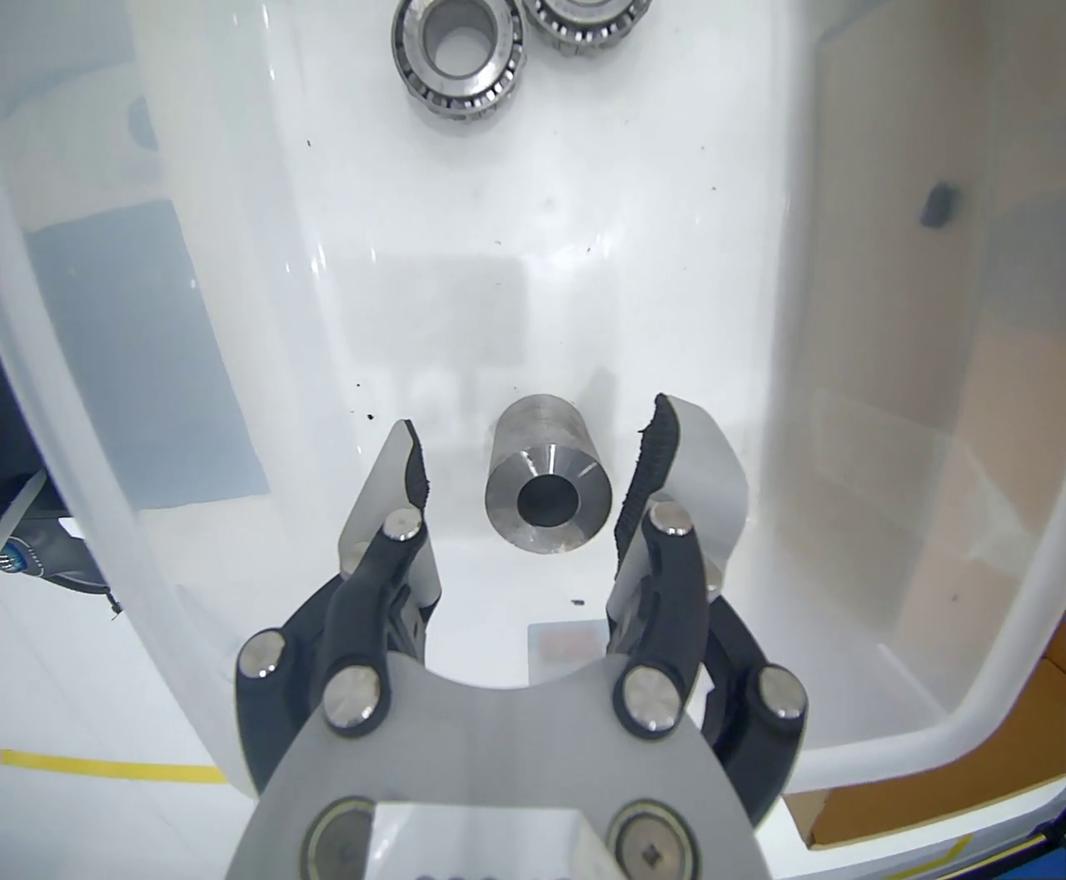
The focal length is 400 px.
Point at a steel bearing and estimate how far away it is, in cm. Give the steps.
Pixel: (423, 26)
Edges: (395, 60), (523, 60)
Size in the image = 523 − 395 = 128 px
True size ≈ 3.6 cm
Depth = focal length × true size ÷ size in the image = 400 × 3.6 ÷ 128 = 11.2 cm
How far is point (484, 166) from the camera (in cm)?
13.0
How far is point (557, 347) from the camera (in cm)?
15.0
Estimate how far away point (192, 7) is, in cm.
11.4
